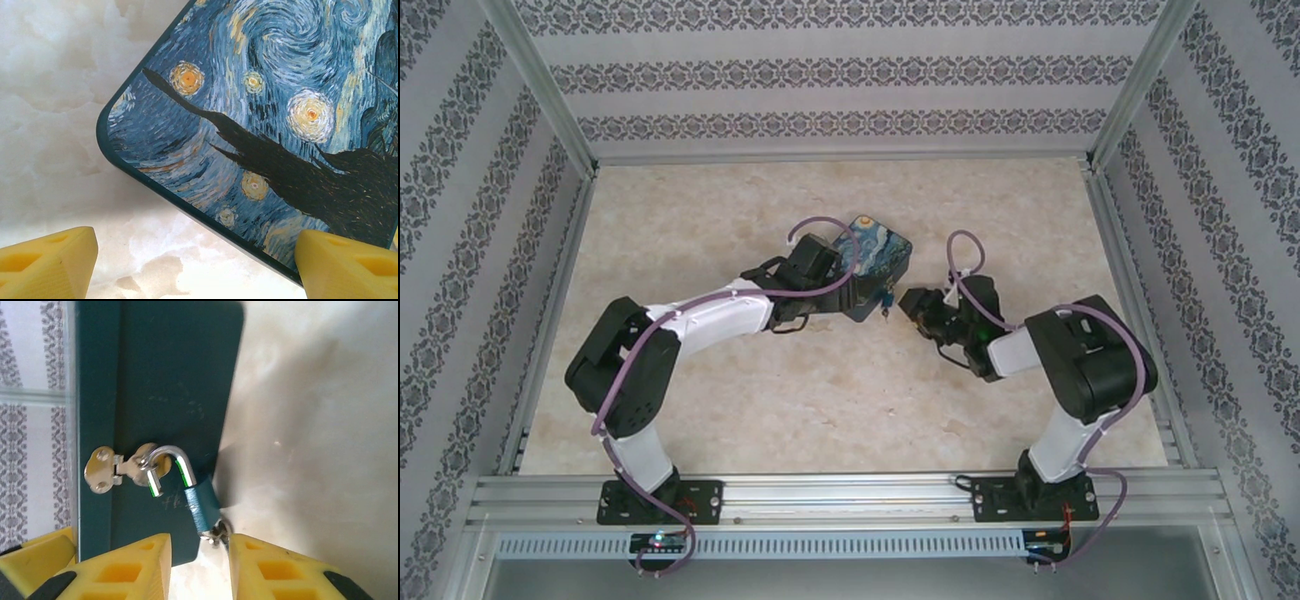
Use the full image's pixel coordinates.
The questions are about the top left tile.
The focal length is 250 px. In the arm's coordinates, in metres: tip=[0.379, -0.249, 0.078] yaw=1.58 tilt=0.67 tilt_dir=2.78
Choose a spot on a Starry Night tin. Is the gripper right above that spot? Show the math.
Starry Night tin: at (261, 125)
Spot straight below the gripper: (167, 221)
Error right in the picture ~ 0.022 m
Error up in the picture ~ 0.045 m
Picture right, in the arm's axes = (cos(yaw), sin(yaw)) = (cos(1.58), sin(1.58)) = (-0.009, 1.000)
Picture up, in the arm's axes = (-sin(yaw), cos(yaw)) = (-1.000, -0.009)
Move = error right * picture right + error up * picture up = 0.022 * (-0.009, 1.000) + 0.045 * (-1.000, -0.009) = (-0.045, 0.022) m
Goal = tip + move = (0.379, -0.249) + (-0.045, 0.022) = (0.334, -0.227) m
Distance to move = sqrt((-0.045)**2 + 0.022**2) = 0.050 m
Lined up (within 0.02 m)? 0.050 >= 0.02, so no
